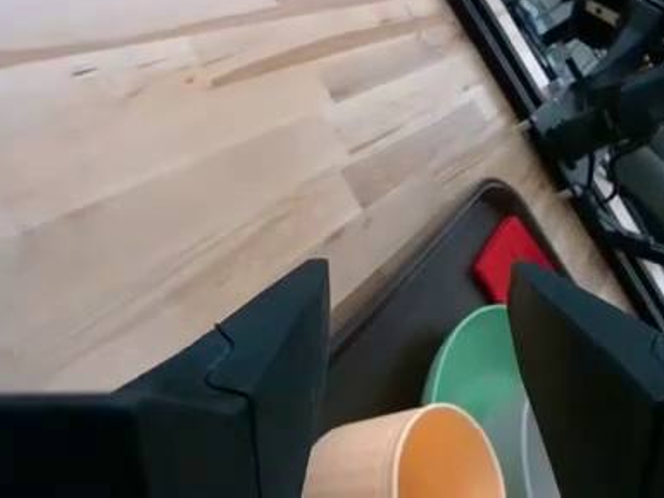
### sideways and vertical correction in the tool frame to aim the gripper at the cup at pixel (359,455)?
1.9cm to the left; 16.7cm down

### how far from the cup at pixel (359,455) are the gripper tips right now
roughly 20.8cm

